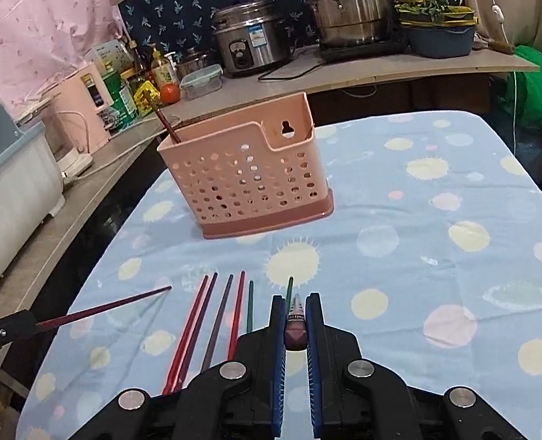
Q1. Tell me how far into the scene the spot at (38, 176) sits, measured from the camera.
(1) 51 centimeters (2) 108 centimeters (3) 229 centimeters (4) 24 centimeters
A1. 1

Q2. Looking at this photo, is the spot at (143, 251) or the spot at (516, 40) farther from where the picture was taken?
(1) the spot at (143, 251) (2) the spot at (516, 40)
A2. 2

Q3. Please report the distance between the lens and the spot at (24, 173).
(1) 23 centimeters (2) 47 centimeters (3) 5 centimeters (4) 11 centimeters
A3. 2

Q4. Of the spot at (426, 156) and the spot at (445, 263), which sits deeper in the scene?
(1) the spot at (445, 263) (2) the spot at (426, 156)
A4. 2

